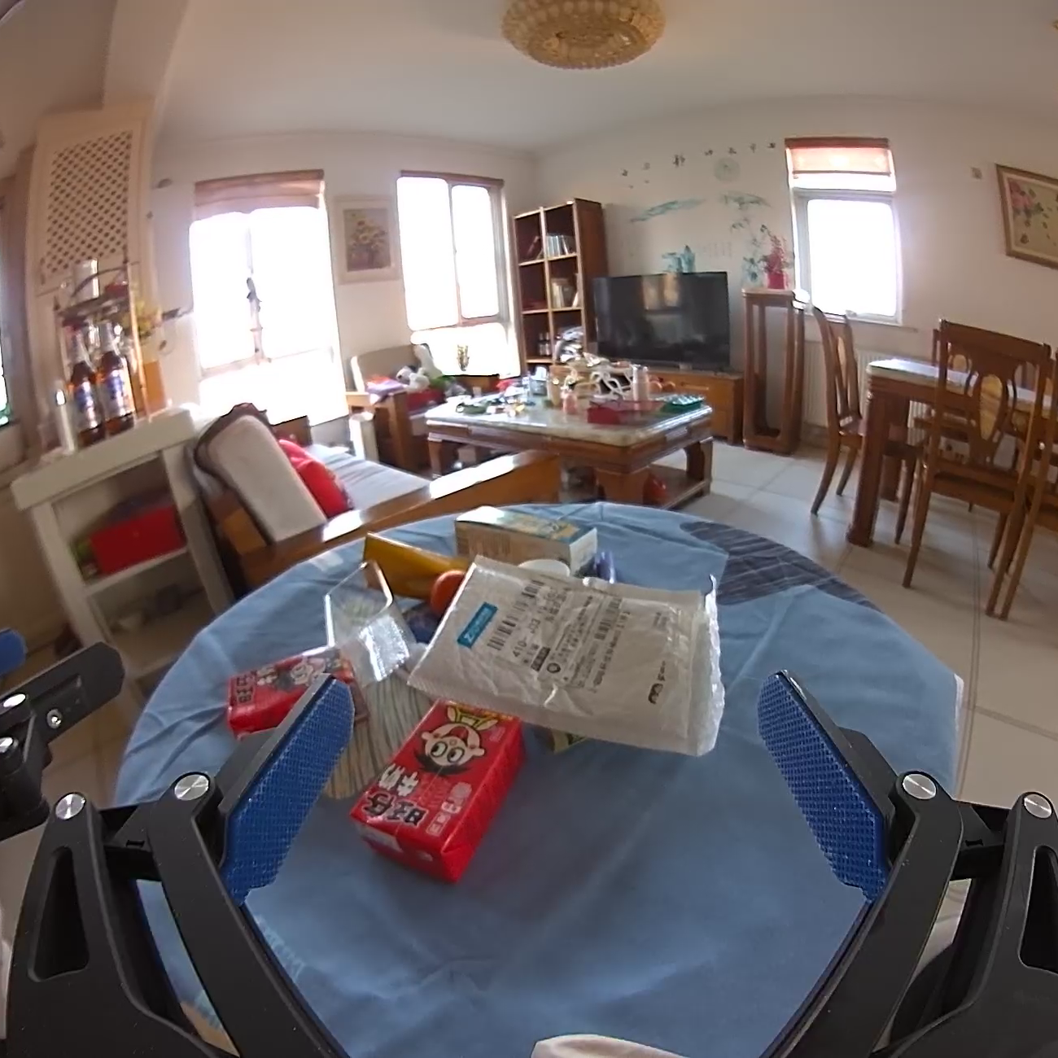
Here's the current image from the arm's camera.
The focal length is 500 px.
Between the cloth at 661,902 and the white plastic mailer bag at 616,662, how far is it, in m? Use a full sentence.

Taking depth into account, the white plastic mailer bag at 616,662 and the cloth at 661,902 are 0.125 m apart.

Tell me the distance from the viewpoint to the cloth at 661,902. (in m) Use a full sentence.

In this image, the depth of the cloth at 661,902 is roughly 0.169 m.

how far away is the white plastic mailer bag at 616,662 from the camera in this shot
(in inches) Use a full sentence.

The depth of the white plastic mailer bag at 616,662 is 10.1 in.

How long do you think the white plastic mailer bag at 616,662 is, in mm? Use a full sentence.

The actual length of the white plastic mailer bag at 616,662 is close to 155 mm.

